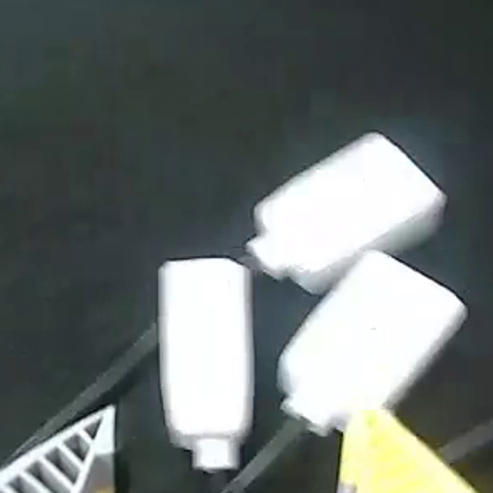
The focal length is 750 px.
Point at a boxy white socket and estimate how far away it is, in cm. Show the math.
Position in the image: (205, 343)
Opposite edges: (206, 258), (206, 470)
Size in the image = 470 - 258 = 212 px
Actual size ≈ 5.8 cm
Distance from the camera = focal length × actual size / size in the image = 750 × 5.8 / 212 = 20.5 cm
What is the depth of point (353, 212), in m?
0.23
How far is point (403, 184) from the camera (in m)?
0.24
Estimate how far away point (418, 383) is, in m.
0.22
